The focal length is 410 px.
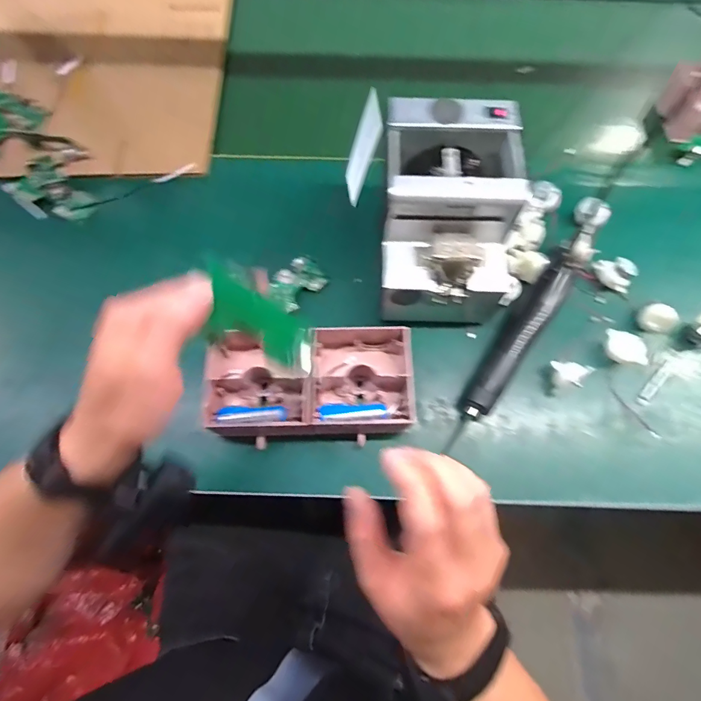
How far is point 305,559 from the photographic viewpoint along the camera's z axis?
1.588 feet

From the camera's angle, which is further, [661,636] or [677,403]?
[661,636]

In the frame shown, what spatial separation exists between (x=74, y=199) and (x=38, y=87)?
8.73 inches

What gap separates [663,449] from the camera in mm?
430

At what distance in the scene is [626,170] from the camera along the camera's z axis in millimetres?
577

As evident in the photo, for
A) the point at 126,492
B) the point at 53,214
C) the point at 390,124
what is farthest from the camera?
the point at 53,214

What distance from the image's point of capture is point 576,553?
1.003 metres

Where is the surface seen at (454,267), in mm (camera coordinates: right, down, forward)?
(102, -81, 404)

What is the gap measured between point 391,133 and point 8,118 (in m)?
0.547

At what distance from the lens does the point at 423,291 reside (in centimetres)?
41.0

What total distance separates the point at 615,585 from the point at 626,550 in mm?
89

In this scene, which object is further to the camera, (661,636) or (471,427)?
(661,636)

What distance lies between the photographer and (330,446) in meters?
0.480

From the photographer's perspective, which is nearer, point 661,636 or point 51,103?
point 51,103

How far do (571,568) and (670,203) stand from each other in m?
0.864

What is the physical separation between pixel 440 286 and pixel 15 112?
633mm

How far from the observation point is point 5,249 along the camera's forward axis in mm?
547

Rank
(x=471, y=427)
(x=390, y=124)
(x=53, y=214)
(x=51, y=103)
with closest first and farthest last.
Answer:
1. (x=390, y=124)
2. (x=471, y=427)
3. (x=53, y=214)
4. (x=51, y=103)

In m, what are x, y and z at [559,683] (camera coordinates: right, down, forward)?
(0.486, 0.777, 0.962)

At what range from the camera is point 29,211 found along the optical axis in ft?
1.695

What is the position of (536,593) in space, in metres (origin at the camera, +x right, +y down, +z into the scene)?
(0.454, 0.594, 1.009)

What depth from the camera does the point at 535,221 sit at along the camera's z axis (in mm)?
495

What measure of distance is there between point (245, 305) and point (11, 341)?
0.621 metres
